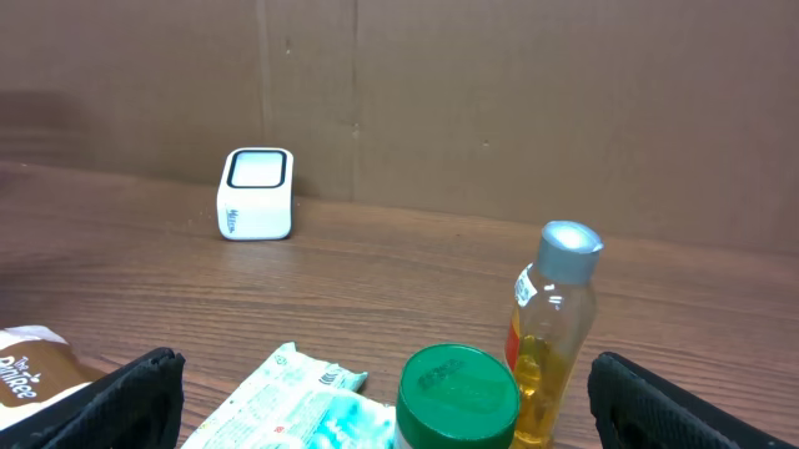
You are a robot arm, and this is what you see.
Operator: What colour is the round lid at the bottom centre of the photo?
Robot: Green
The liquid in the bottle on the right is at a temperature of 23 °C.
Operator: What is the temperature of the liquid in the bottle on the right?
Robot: 23 °C
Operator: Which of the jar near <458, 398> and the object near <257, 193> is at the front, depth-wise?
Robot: jar
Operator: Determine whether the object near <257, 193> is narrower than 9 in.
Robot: Yes.
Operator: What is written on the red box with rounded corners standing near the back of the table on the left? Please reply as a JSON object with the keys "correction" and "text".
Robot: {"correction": "The box with rounded corners near the back left is white, not red.", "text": "Nive"}
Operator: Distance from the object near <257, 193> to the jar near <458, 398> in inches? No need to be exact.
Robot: 15
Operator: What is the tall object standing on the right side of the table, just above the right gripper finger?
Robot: A bottle of amber liquid
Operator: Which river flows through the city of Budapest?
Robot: The Danube
